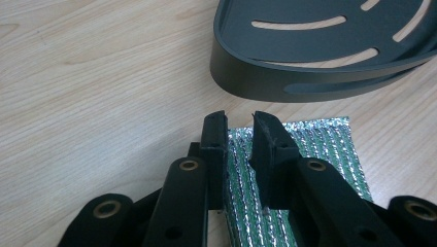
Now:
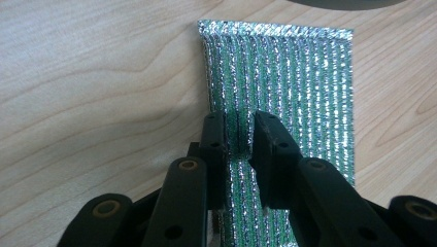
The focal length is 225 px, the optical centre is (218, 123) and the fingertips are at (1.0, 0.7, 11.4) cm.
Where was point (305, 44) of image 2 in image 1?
[302, 136]
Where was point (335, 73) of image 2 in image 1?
[338, 157]
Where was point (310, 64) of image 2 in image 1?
[310, 152]
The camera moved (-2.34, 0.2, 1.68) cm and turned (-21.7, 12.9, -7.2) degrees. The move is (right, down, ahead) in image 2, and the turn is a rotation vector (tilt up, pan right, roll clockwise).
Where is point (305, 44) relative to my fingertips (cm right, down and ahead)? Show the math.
In image 1: (302, 136)
Lens distortion: small
Without the rotation = (302, 136) rotated by (21.7, -12.9, 7.2) degrees = (253, 57)
Parallax in x = 253 - 305 = -52 px
Pixels from centre = 253 - 218 = 35 px
Depth = (focal length × move right - pixels from centre × move ahead) / parallax = (225 × (-2.34) - 35 × 1.68) / (-52) = (-526.5 - 58.8) / (-52) = -585.3 / (-52) = 11.3 cm
Right of the camera = (x - centre x) × depth / focal length = (305 - 218) × 11.3 / 225 = 4.4 cm
Down from the camera = (y - centre y) × depth / focal length = (44 - 123) × 11.3 / 225 = -4.0 cm
Offset = (right, down, depth) - fingertips = (4.4, -4.0, 11.3) - (1.0, 0.7, 11.4) = (3.4, -4.7, -0.1) cm
If I closed now, would that point be between the fingertips? no
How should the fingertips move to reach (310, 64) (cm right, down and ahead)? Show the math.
In image 1: (310, 152)
Lens distortion: small
Without the rotation = (310, 152) rotated by (21.7, -12.9, 7.2) degrees = (257, 74)
Parallax in x = 257 - 310 = -53 px
Pixels from centre = 257 - 218 = 39 px
Depth = (focal length × move right - pixels from centre × move ahead) / parallax = (225 × (-2.34) - 39 × 1.68) / (-53) = (-526.5 - 65.52) / (-53) = -592.02 / (-53) = 11.2 cm
Right of the camera = (x - centre x) × depth / focal length = (310 - 218) × 11.2 / 225 = 4.6 cm
Down from the camera = (y - centre y) × depth / focal length = (64 - 123) × 11.2 / 225 = -2.9 cm
Offset = (right, down, depth) - fingertips = (4.6, -2.9, 11.2) - (1.0, 0.7, 11.4) = (3.6, -3.6, -0.2) cm
If I closed now, would that point be between the fingertips? no
